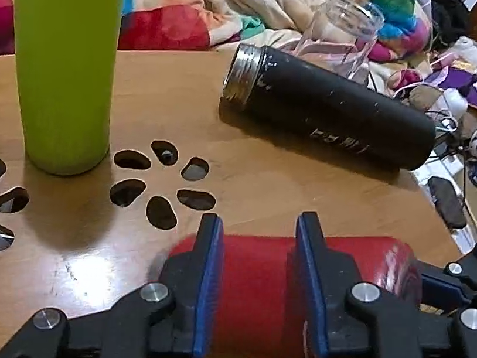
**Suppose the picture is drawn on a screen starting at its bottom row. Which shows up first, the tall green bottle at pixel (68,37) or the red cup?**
the red cup

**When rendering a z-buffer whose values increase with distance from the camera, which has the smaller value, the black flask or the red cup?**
the red cup

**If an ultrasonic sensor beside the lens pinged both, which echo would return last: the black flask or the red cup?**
the black flask

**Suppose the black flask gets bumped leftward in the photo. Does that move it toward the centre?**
yes

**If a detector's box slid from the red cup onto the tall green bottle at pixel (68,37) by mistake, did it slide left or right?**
left

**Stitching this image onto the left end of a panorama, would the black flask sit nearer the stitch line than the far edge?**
yes

